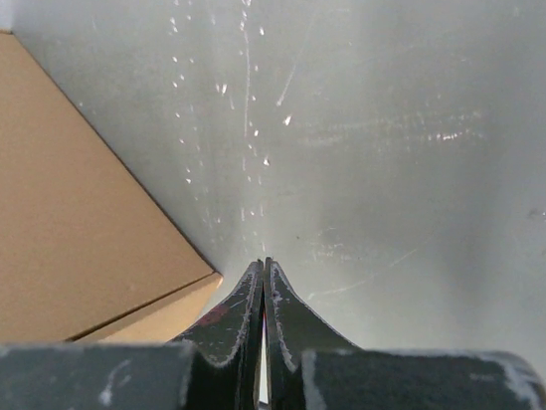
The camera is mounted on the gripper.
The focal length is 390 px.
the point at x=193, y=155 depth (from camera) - 214 mm.
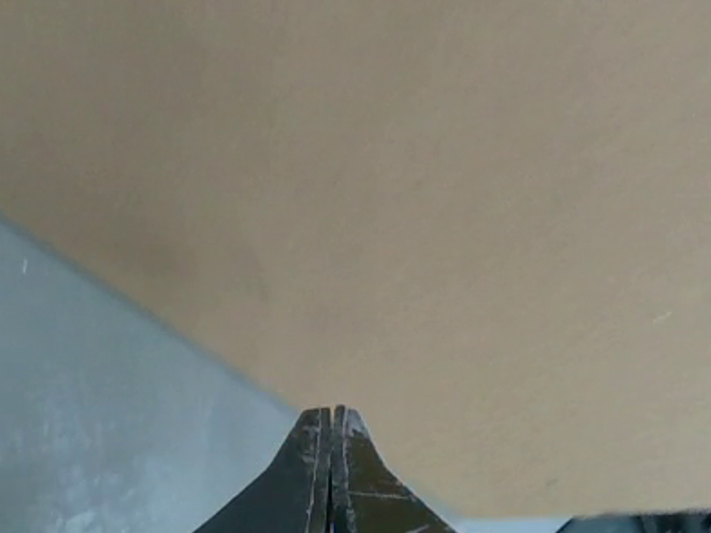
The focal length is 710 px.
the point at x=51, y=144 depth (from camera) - 151 mm.
